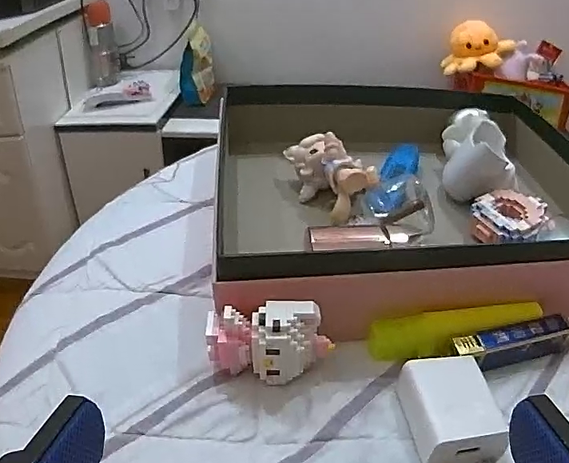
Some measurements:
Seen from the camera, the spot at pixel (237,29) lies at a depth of 138.6 cm.
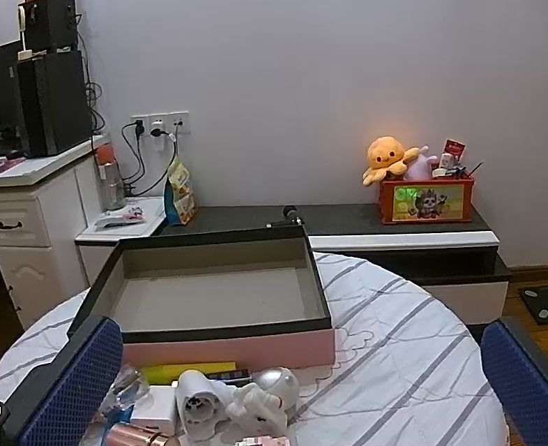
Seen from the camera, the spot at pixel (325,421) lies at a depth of 35.8 cm.
